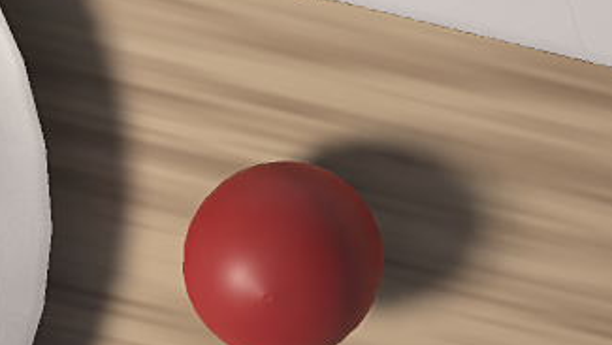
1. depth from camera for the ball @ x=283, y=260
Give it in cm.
20.4 cm
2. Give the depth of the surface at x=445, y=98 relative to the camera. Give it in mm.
233 mm
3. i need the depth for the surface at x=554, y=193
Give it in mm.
235 mm
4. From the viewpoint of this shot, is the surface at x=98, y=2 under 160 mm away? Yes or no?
No
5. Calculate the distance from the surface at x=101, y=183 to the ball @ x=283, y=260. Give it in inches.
2.5 in
